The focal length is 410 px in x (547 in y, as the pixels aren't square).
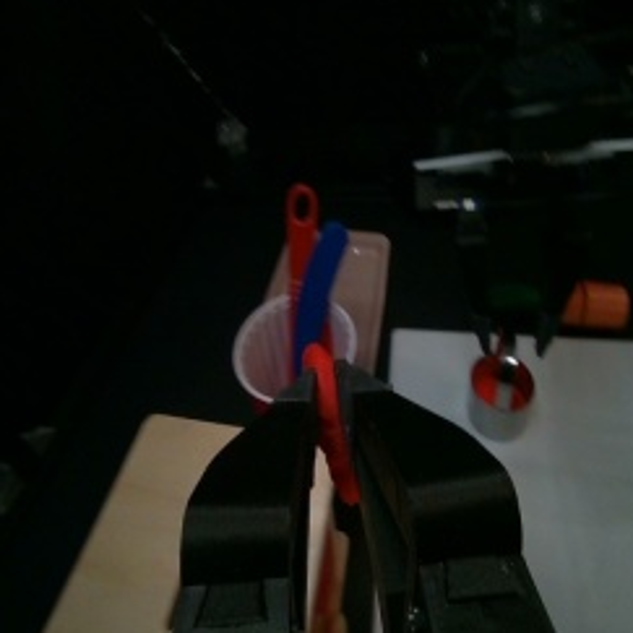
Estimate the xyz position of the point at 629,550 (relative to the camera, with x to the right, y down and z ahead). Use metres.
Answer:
(0.225, 0.127, 0.290)

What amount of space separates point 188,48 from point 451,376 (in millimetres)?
518

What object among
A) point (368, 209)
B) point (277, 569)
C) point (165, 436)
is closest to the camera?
point (277, 569)

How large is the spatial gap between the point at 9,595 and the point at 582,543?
469mm

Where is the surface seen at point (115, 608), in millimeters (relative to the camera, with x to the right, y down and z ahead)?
(-111, 121, 223)

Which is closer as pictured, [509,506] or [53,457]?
[509,506]

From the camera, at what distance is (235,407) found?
0.422 meters

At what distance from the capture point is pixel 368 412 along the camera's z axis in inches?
4.00

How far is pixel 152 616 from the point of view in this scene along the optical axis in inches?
8.57

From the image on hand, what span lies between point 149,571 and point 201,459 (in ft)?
0.185

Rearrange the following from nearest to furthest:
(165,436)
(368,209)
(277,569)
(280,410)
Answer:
(277,569) < (280,410) < (165,436) < (368,209)

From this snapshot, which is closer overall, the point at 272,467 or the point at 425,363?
the point at 272,467

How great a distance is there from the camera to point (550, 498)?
0.317 m

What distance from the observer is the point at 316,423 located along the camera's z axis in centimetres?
12.2

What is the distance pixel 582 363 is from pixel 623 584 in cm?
15.2

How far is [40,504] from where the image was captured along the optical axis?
39.5 cm

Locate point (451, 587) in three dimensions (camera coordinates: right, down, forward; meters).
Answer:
(0.023, 0.034, 0.068)

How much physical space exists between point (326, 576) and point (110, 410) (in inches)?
11.79

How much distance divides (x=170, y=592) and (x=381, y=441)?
19.0 cm

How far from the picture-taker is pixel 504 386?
0.340 m

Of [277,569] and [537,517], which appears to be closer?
[277,569]

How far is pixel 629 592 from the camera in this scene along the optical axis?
27.6 centimetres

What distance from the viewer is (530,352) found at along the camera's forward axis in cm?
39.6
